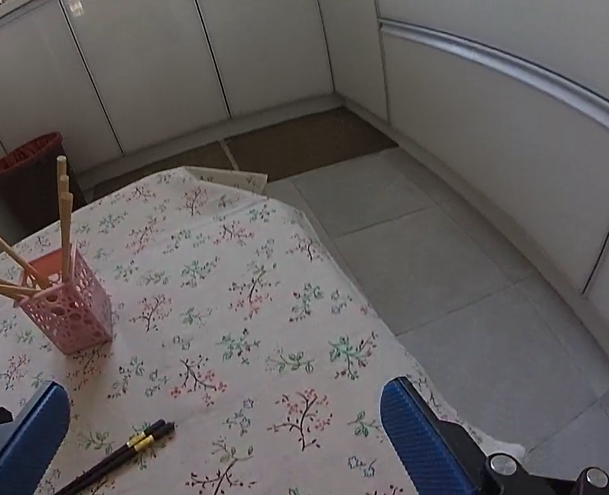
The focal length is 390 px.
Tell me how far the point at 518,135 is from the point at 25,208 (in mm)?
1264

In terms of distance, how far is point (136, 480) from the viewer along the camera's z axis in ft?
0.861

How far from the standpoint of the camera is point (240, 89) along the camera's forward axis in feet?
4.113

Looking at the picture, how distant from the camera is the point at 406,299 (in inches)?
28.41

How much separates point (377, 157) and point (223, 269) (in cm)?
80.7

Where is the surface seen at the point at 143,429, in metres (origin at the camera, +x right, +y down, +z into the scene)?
(-0.141, 0.165, 0.301)

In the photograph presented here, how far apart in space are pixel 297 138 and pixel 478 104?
71.2 centimetres

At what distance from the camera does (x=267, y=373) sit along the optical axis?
33.9 cm

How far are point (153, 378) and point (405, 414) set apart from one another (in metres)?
0.312

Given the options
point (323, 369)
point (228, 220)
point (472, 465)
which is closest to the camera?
point (472, 465)

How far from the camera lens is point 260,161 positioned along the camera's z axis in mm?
1206

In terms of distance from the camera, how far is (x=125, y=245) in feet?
1.696

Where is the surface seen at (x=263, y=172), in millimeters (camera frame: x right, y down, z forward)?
(-119, -226, 1149)

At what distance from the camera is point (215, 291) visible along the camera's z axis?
42.7 cm

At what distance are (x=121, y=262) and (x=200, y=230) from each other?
0.119 m

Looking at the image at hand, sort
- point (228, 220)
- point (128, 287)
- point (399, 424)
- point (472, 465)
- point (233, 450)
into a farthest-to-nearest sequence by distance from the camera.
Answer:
point (228, 220)
point (128, 287)
point (233, 450)
point (399, 424)
point (472, 465)

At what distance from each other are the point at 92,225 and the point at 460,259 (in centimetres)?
71.3

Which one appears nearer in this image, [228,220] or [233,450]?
[233,450]

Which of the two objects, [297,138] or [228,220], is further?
[297,138]

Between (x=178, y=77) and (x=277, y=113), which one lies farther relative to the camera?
(x=277, y=113)

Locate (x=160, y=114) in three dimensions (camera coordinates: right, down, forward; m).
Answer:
(-0.472, -0.463, 1.202)

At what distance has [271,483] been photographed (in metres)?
0.259

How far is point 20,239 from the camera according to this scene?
3.323ft
